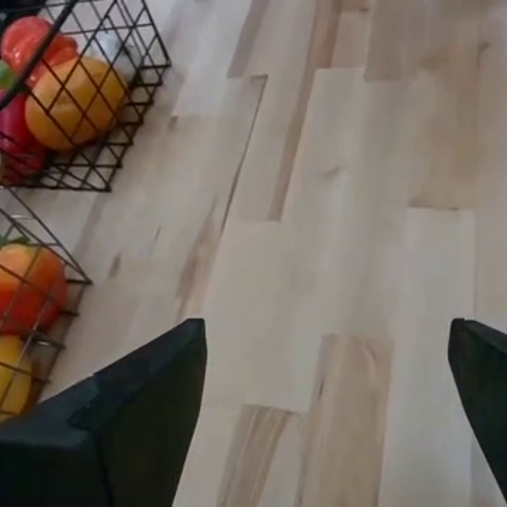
1. If the gripper must move away from the tomato at column 0, row 293, should it shift left or right in this view?
right
2. Say the tomato at column 0, row 293 is blown rightward. Does it drift toward the edge or the middle of the image?
the middle
3. If only the left half of the picture were blacked out, would the red pepper at column 26, row 157 be mostly blacked out too?
yes
